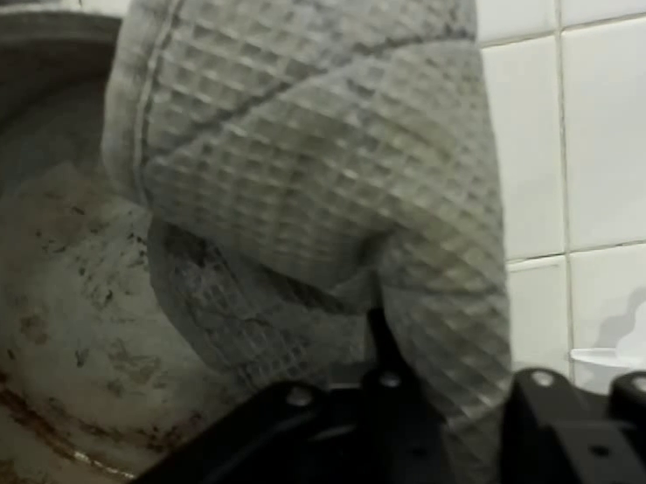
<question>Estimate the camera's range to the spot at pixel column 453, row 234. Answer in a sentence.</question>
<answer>The estimated depth of the spot at pixel column 453, row 234 from the camera is 110 mm.</answer>
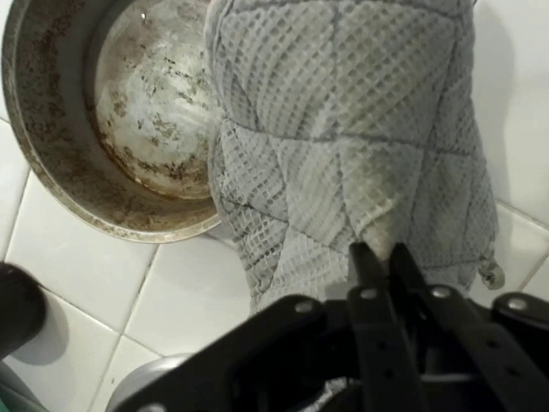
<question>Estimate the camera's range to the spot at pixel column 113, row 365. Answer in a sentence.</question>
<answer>The estimated depth of the spot at pixel column 113, row 365 from the camera is 375 mm.</answer>
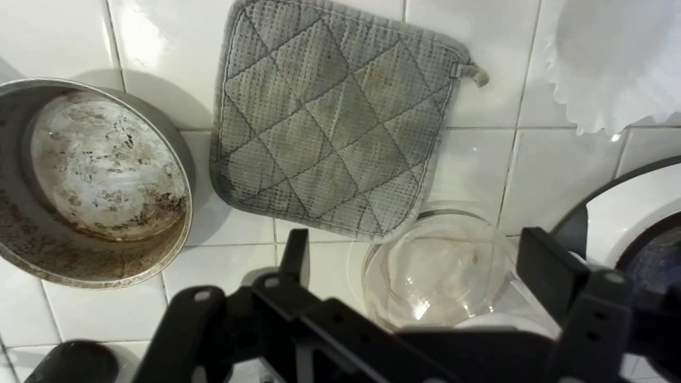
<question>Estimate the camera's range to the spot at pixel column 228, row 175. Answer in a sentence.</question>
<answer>The estimated depth of the spot at pixel column 228, row 175 from the camera is 346 mm.</answer>
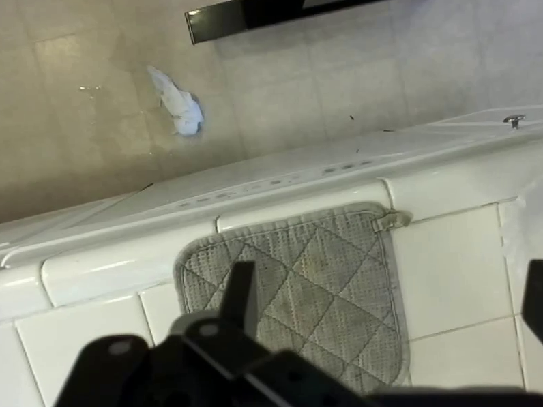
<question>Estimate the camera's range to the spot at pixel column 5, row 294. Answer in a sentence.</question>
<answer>The estimated depth of the spot at pixel column 5, row 294 from the camera is 458 mm.</answer>
